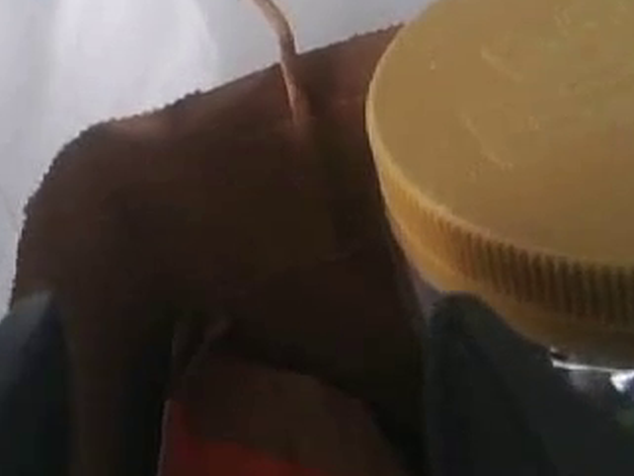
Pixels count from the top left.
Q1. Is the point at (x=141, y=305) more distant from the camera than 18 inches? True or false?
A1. false

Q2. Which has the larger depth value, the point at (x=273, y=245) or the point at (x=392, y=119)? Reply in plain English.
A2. The point at (x=273, y=245) is further away.

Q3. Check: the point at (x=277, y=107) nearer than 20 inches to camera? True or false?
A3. true

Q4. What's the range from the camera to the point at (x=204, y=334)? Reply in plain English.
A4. It's 9.4 inches away.

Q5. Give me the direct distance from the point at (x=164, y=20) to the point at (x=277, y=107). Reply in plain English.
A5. Straight line: 17.0 inches.

